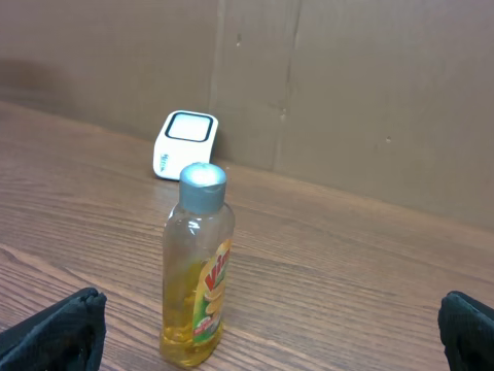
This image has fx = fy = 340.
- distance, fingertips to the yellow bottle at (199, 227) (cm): 13.8
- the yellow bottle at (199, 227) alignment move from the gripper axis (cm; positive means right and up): (-5.4, -4.7)
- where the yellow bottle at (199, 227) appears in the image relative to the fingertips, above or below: above
